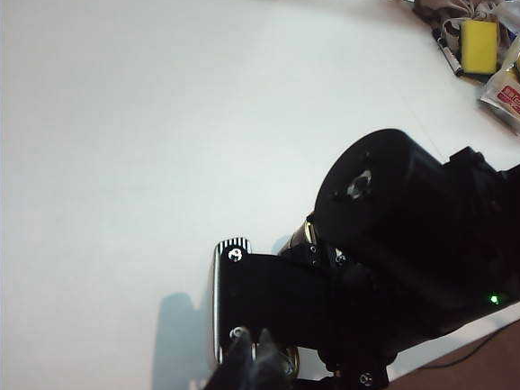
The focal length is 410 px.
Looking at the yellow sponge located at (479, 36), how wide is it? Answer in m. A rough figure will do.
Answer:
Looks like 0.08 meters.
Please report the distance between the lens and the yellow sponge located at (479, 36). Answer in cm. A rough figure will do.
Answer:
The camera is 84 centimeters from the yellow sponge located at (479, 36).
